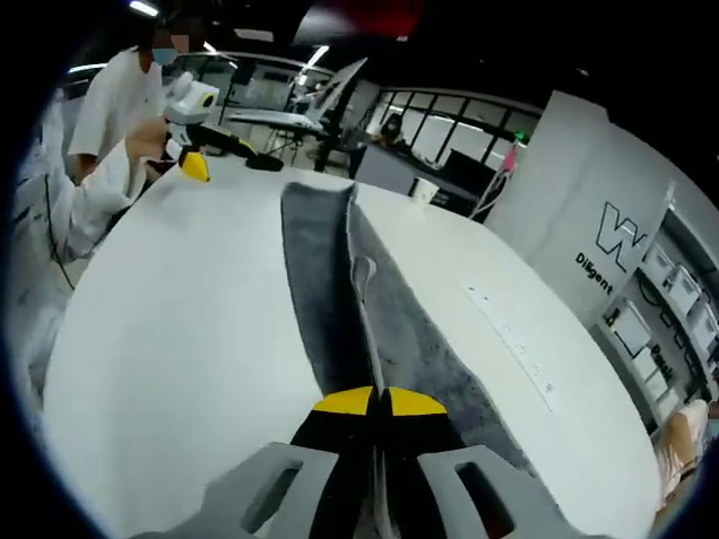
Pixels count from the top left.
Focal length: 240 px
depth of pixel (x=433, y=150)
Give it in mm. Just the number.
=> 4340
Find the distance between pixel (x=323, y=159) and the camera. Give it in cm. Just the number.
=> 79.4
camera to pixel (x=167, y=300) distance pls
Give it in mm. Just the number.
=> 170
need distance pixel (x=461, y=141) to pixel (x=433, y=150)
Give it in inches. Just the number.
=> 29.2
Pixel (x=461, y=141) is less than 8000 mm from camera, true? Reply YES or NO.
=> YES.
